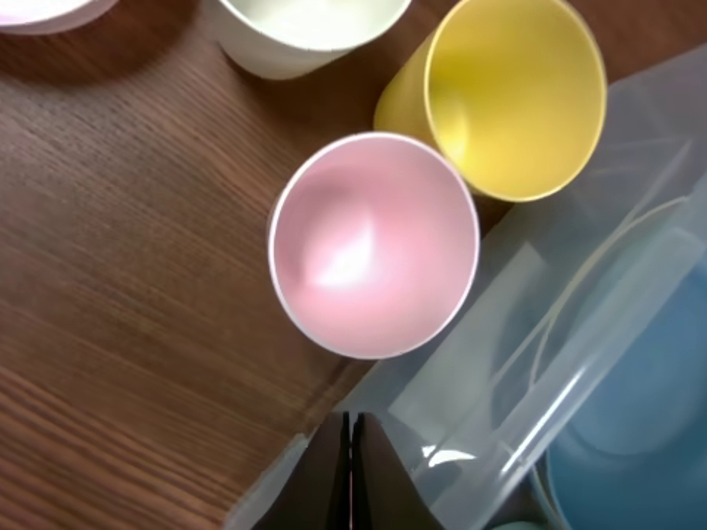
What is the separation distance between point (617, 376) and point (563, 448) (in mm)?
55

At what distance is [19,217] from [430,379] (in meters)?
0.216

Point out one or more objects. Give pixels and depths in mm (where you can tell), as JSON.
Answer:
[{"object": "pink cup", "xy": [374, 246], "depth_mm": 241}, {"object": "yellow cup", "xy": [514, 90], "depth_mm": 207}, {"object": "pale lilac bowl", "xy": [3, 12]}, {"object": "white cup", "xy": [308, 27], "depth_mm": 228}]

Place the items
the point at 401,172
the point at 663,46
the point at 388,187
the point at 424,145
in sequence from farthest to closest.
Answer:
the point at 663,46 → the point at 388,187 → the point at 401,172 → the point at 424,145

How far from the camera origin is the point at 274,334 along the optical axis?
243 millimetres

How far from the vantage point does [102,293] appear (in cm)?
21.7

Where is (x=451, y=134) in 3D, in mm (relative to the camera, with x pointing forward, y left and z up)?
(253, -52, 69)

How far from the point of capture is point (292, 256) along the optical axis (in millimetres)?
231

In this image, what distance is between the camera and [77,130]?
20.6 cm

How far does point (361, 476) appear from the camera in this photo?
0.070 m

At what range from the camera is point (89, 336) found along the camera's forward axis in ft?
0.713

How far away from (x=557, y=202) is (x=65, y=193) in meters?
0.255

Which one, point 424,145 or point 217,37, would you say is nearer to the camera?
point 424,145

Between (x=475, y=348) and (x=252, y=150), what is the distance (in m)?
0.164

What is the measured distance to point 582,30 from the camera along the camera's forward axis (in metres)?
0.174

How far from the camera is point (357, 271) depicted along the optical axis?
242 mm

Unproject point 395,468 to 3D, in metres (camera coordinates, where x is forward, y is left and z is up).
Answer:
(0.069, -0.006, -0.029)

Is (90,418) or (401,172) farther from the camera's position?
(90,418)
